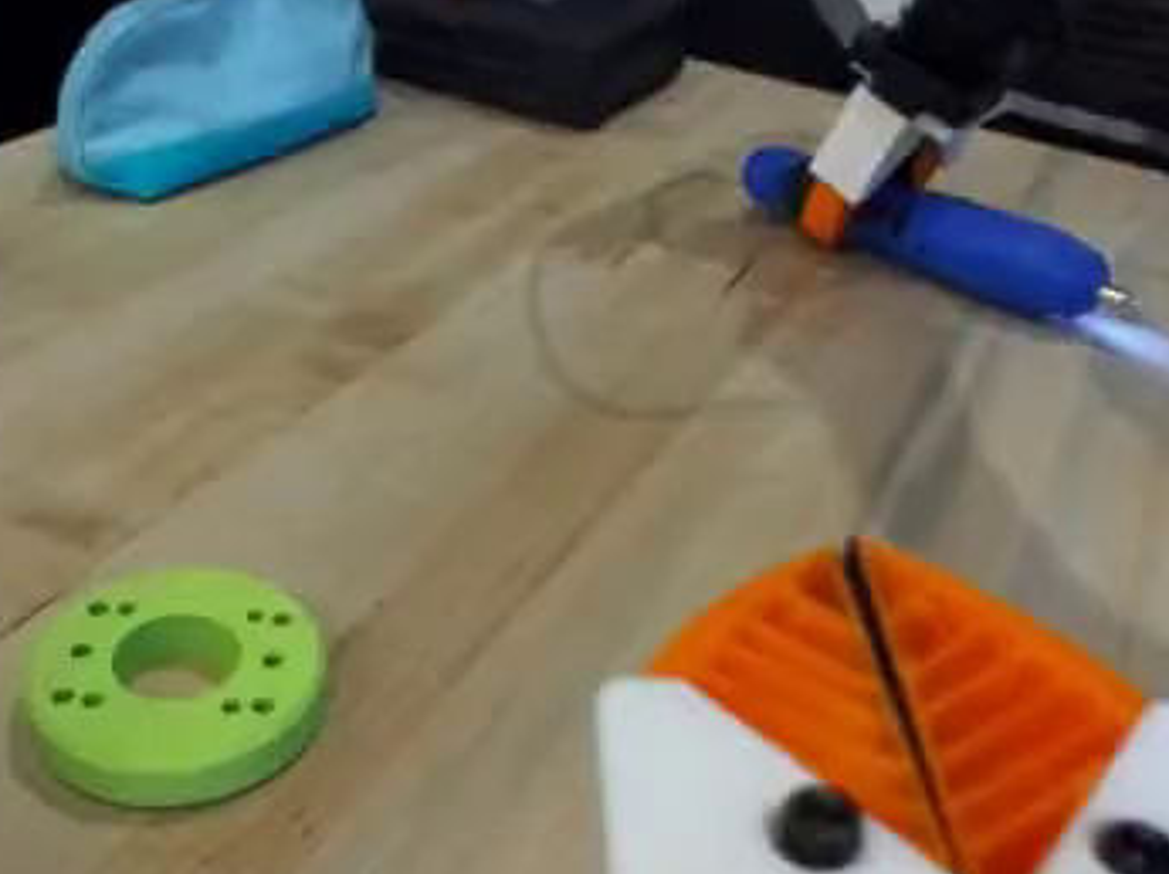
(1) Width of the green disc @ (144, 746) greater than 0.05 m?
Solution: yes
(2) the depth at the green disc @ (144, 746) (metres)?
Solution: approximately 0.344 m
